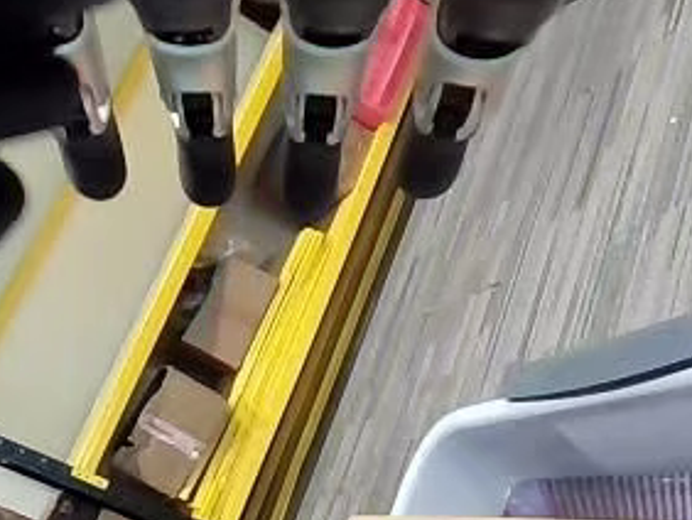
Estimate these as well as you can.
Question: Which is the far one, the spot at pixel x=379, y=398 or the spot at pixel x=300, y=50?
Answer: the spot at pixel x=379, y=398

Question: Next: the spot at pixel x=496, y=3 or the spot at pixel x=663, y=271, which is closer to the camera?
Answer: the spot at pixel x=496, y=3

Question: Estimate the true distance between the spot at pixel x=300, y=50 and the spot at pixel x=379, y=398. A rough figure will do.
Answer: approximately 6 ft

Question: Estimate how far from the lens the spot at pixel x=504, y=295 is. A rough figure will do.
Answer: approximately 6 ft

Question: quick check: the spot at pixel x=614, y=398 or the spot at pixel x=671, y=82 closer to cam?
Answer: the spot at pixel x=614, y=398

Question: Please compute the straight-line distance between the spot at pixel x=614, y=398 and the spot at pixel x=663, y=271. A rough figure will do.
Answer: approximately 3 ft

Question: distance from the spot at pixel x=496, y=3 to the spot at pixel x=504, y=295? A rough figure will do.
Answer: approximately 5 ft

